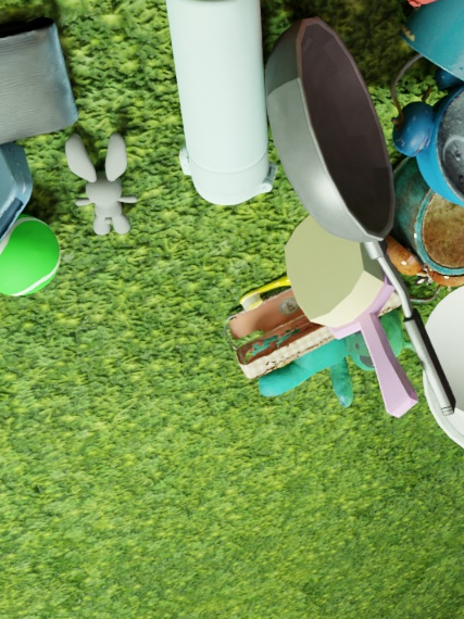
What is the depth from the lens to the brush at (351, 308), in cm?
89.0
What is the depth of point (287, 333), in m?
0.98
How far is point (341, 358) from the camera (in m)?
1.03
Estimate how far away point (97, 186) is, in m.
0.79
